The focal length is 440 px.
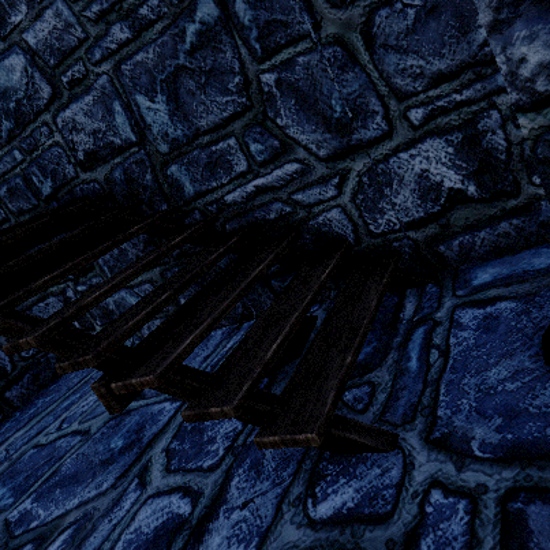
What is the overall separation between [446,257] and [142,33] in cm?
278

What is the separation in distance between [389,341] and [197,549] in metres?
1.40

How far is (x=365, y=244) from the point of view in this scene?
3.25 m

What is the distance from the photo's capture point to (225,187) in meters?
3.56

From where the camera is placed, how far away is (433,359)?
2.28 m

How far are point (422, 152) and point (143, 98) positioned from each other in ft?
7.34

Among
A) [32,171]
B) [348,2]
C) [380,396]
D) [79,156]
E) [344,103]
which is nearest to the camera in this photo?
[380,396]

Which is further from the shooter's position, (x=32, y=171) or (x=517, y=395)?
(x=32, y=171)

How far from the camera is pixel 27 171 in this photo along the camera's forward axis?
453cm

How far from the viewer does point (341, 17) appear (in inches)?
99.5

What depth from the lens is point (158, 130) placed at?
11.7ft

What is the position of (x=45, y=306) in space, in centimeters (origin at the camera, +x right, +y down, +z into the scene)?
(-267, 33, 555)

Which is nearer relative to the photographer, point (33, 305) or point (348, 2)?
point (348, 2)

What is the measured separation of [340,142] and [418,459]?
2020 mm

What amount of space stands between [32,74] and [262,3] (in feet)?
7.69

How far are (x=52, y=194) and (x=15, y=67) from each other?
1189mm

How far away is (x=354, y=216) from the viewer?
3171 mm

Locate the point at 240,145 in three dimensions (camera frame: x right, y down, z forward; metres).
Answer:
(-0.25, -1.01, 3.30)

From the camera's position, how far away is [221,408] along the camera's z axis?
203cm

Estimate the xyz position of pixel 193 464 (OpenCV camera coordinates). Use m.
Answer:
(-0.43, 1.03, 2.62)

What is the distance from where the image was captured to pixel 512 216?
2659mm

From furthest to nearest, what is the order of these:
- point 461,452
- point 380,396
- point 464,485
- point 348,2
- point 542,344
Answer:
point 348,2
point 380,396
point 542,344
point 461,452
point 464,485

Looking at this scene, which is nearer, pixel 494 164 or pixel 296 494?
pixel 296 494
